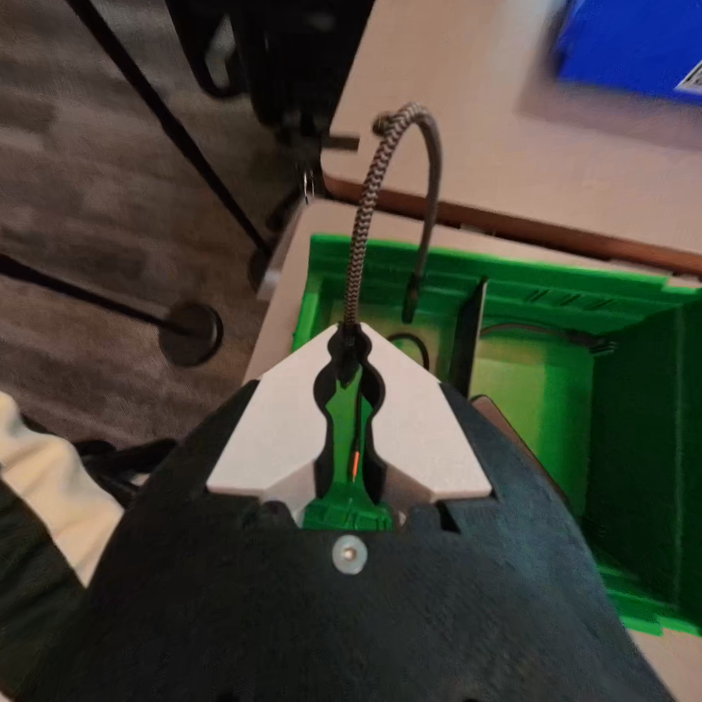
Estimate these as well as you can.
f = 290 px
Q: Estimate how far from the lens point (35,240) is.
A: approximately 1.253 meters
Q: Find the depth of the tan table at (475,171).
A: approximately 0.319 meters
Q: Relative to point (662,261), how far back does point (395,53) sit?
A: approximately 0.053 meters
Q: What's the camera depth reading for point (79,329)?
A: approximately 1.166 meters
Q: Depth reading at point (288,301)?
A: approximately 0.324 meters
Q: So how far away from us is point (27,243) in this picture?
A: approximately 1.252 meters
